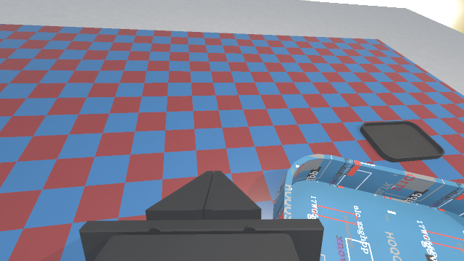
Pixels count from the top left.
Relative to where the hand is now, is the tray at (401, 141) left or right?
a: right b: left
a
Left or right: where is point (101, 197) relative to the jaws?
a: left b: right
a
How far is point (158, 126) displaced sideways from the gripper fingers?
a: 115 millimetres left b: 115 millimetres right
a
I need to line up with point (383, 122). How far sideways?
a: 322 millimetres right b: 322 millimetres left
a
